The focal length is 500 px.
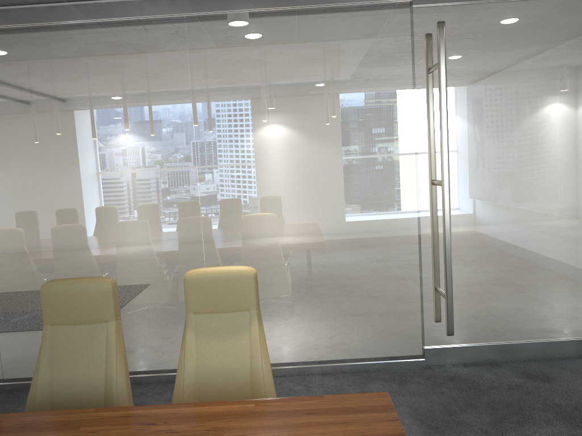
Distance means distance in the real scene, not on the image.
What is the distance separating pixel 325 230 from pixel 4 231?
295 centimetres

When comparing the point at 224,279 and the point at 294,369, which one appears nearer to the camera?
the point at 224,279

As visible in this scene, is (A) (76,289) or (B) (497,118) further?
(B) (497,118)

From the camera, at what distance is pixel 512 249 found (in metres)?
4.66

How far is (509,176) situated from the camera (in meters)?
4.59

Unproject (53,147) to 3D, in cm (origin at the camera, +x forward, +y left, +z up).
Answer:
(455, 215, 63)

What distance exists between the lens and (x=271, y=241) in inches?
182

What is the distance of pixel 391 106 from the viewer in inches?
177

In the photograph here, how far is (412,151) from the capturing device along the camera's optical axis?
14.9ft

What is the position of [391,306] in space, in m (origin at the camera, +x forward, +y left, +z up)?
(4.69, -0.94, -0.82)

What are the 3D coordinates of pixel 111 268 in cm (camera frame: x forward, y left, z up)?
(466, 166, -47)

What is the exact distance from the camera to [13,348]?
187 inches

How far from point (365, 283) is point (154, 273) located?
195cm

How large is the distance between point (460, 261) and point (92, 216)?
134 inches

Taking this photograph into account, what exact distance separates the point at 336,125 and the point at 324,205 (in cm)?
73

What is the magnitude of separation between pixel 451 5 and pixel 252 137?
2108 millimetres

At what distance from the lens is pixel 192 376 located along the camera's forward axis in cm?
288

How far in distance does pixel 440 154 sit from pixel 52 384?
11.2 ft

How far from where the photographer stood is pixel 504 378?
14.5ft

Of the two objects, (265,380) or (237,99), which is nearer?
(265,380)

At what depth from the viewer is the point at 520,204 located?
15.2 feet
